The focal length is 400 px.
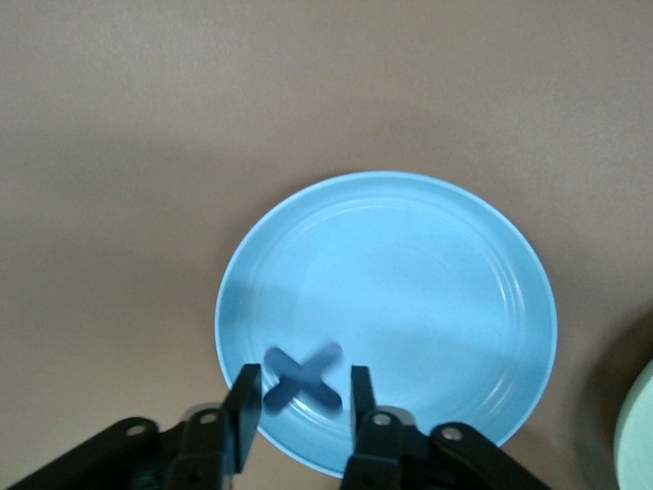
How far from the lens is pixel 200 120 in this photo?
23.6 centimetres

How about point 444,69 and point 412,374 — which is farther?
point 412,374

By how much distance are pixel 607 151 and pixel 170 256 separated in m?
0.268

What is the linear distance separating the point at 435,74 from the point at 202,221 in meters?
0.163

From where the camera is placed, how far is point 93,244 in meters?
0.261

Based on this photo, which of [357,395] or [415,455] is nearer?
[415,455]

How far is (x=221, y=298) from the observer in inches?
9.09

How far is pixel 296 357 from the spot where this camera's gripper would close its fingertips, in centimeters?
9.5

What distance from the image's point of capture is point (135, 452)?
0.102 meters

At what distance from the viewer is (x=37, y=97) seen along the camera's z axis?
0.794 feet

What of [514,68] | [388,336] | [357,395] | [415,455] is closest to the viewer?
[415,455]

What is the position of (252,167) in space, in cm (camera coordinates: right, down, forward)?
(-4.7, -4.9, 23.9)

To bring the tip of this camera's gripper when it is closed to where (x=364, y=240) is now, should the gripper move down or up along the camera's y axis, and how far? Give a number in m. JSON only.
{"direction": "up", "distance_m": 0.068}

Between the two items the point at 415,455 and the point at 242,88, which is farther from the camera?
the point at 242,88

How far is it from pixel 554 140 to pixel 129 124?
0.820ft

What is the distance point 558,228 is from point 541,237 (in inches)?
0.43

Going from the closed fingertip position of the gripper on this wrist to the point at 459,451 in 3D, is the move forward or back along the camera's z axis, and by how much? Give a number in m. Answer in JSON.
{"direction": "back", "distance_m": 0.063}

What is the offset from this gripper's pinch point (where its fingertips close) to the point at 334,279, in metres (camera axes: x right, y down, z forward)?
(0.013, -0.044, 0.080)

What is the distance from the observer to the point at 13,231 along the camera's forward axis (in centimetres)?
26.5

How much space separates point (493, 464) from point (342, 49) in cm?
20.8

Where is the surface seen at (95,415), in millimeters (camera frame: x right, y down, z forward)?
(-175, 125, 293)

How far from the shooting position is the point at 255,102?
23.0 cm

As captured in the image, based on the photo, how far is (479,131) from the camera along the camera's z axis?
0.222m

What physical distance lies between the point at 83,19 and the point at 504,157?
0.257m

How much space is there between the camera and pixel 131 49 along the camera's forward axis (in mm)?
230

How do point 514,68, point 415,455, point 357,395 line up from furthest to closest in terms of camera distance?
point 514,68
point 357,395
point 415,455

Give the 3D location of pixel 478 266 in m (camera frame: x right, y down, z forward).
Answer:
(0.087, 0.010, 0.231)
